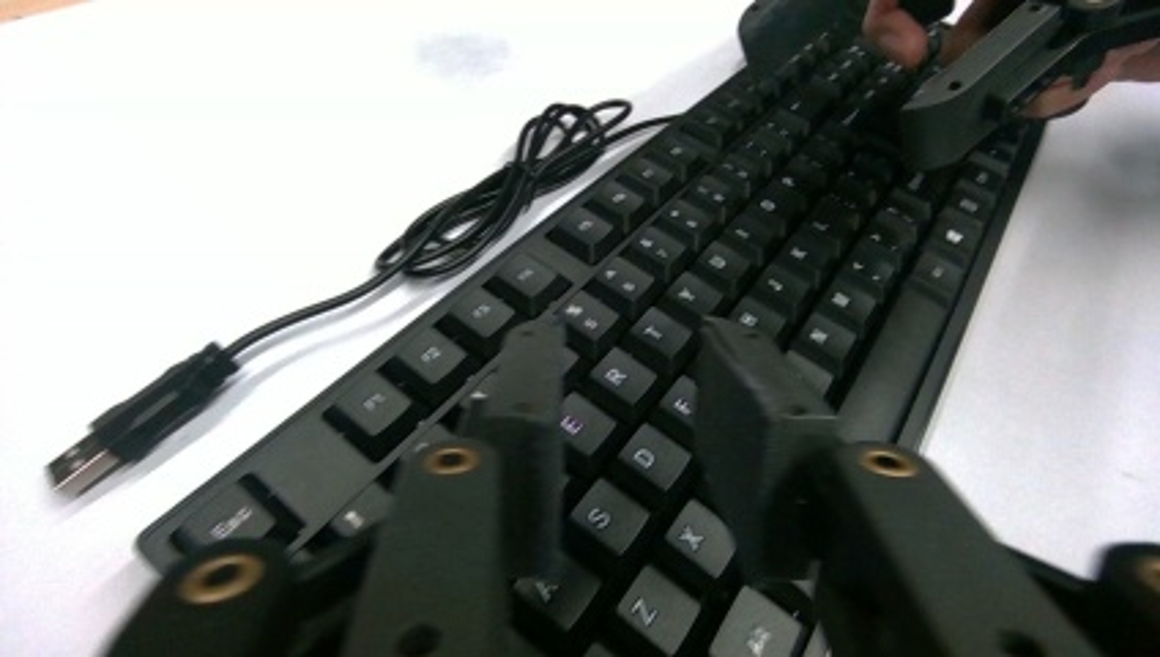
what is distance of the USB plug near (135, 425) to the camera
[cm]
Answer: Around 14.3 cm.
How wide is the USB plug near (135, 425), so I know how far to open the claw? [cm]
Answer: I'd estimate 1.2 cm.
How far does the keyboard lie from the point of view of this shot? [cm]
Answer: Its depth is about 20.2 cm.
